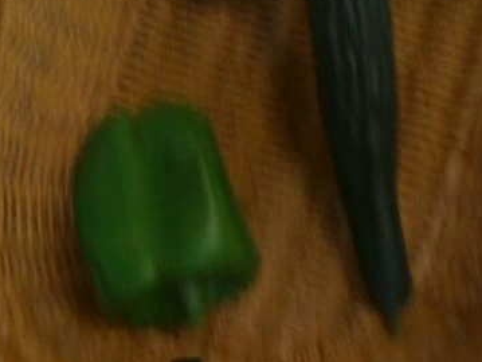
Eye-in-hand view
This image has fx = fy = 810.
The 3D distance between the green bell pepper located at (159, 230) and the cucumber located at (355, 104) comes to 9.4 centimetres.
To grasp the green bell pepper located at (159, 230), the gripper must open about 6.5 centimetres.
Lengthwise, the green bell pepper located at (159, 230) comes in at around 9.3 centimetres.
